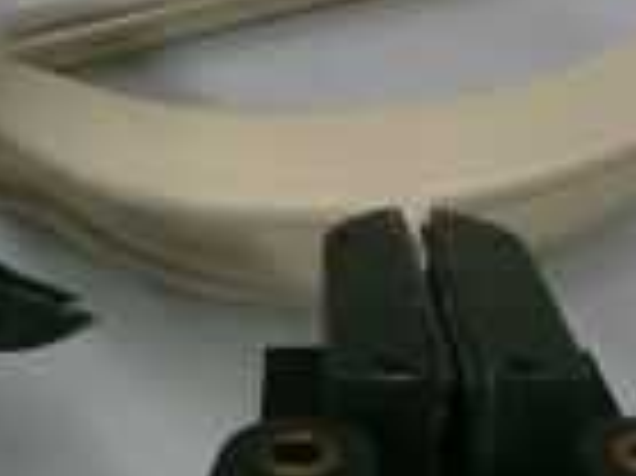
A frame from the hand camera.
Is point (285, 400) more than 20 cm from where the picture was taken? No
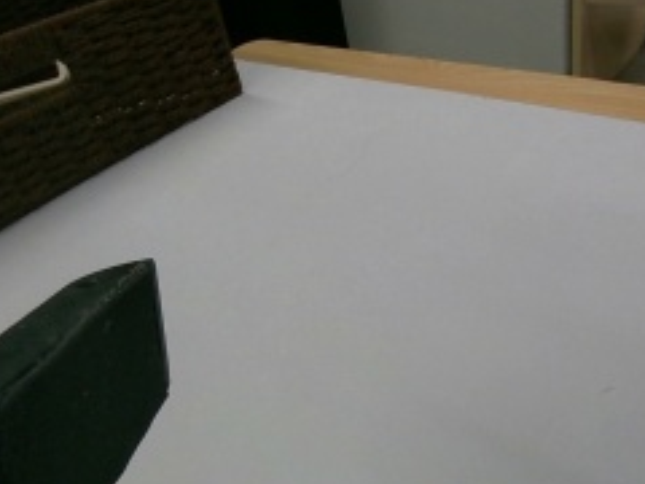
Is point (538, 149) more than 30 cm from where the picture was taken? Yes
